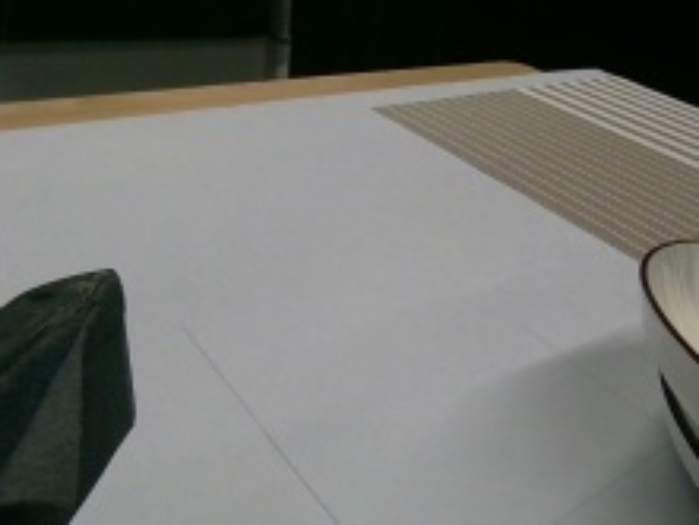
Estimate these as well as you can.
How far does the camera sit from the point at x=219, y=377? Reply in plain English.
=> About 238 millimetres.
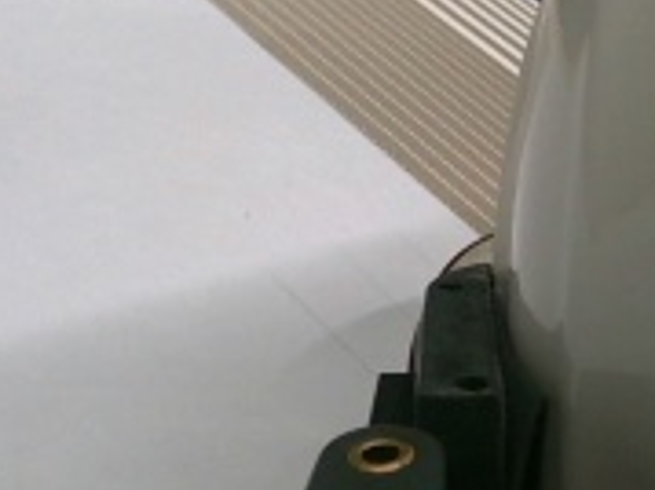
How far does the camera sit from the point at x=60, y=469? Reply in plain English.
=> About 188 millimetres.
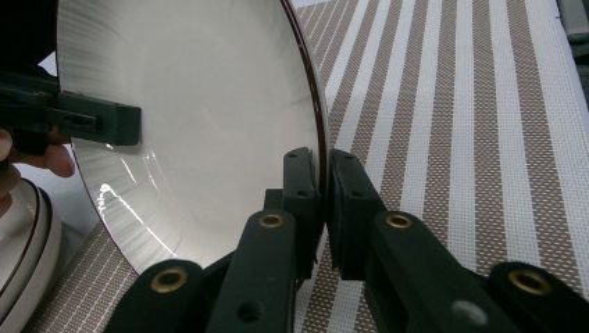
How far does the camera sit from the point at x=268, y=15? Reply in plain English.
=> About 107 millimetres.
